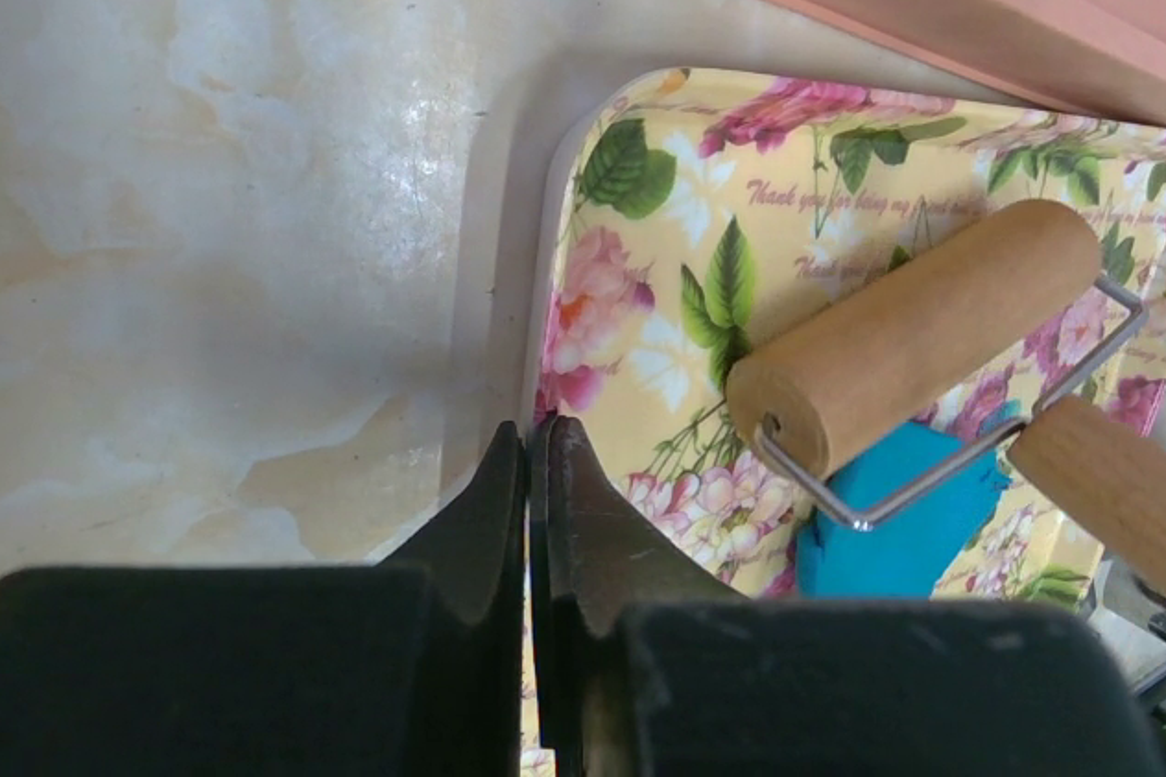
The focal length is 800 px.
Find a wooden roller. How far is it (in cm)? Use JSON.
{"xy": [884, 351], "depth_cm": 17.8}
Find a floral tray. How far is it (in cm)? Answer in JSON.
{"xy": [755, 187], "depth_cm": 17.2}
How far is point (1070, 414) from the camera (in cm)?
20.8
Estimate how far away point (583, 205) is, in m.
0.15
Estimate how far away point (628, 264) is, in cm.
16.0
